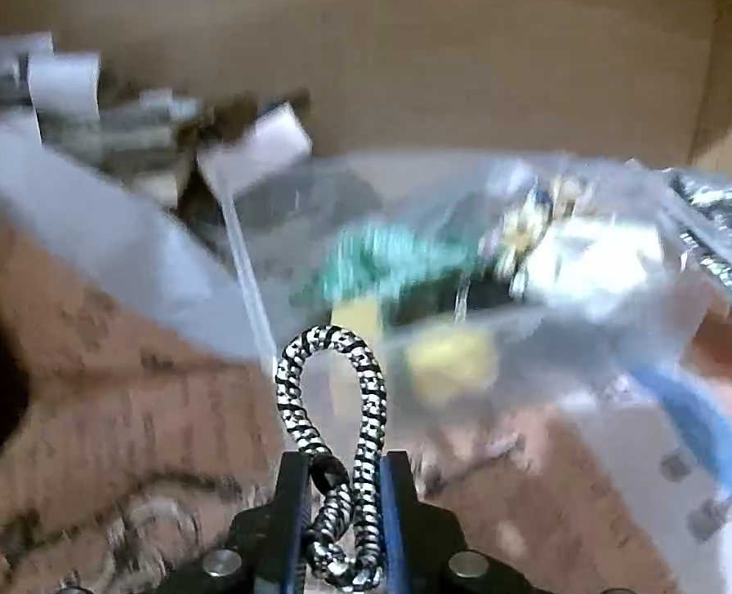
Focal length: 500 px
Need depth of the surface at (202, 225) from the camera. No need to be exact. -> Roughly 32 centimetres.
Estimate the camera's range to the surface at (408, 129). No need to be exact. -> The depth is 41 centimetres.
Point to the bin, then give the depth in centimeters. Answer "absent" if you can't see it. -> (429, 271), 25 centimetres
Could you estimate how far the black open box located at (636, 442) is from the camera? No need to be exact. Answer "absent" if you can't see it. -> absent
